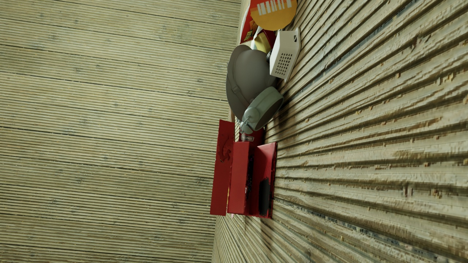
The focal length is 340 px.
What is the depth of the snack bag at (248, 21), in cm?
106.1
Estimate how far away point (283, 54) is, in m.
0.834
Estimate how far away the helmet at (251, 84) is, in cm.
100.1
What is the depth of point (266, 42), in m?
1.072
